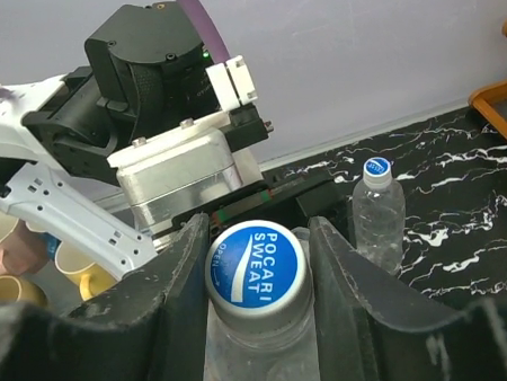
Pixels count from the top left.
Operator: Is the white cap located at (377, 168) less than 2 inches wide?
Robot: yes
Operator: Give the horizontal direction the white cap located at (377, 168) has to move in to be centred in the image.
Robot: left
